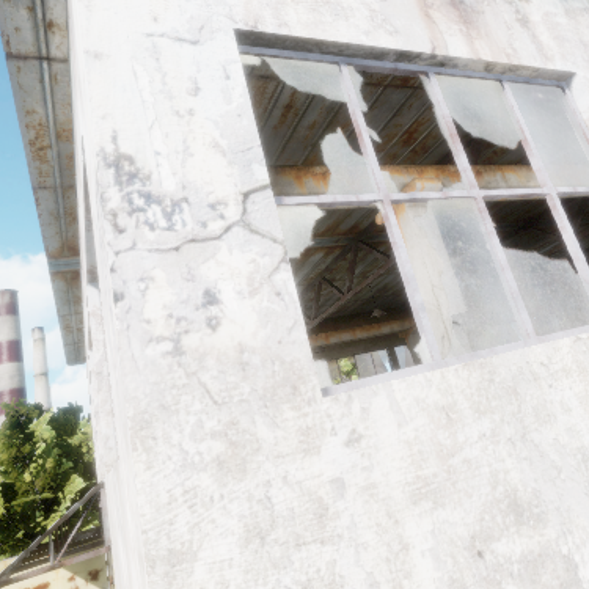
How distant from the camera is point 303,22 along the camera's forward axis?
12.4 feet

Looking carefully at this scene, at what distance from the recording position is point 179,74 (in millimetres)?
3230

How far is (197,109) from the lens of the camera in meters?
3.19

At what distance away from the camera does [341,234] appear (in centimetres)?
1409

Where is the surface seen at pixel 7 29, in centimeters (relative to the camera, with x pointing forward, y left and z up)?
(541, 303, 283)

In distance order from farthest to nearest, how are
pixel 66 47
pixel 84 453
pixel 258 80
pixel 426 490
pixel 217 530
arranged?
pixel 84 453 → pixel 258 80 → pixel 66 47 → pixel 426 490 → pixel 217 530

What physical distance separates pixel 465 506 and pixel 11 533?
24783 mm

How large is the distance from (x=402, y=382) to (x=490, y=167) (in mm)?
6511

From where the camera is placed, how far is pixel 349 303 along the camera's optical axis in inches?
873

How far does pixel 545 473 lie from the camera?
316 centimetres

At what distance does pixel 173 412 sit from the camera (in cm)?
257

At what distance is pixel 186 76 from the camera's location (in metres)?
3.24

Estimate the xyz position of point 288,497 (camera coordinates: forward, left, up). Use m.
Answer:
(2.62, 0.02, -1.00)

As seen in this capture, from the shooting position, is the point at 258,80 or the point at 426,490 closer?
the point at 426,490

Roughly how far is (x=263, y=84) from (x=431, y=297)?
3897 millimetres

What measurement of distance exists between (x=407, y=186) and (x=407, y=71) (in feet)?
9.98

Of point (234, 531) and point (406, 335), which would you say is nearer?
point (234, 531)

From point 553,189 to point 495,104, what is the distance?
17.6 ft

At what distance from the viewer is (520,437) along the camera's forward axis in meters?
3.19

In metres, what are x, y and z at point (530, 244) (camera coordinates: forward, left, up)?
(20.14, -9.91, 2.13)

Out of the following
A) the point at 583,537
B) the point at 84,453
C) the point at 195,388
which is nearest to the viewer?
the point at 195,388

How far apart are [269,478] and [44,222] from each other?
8.76m

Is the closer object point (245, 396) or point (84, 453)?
point (245, 396)
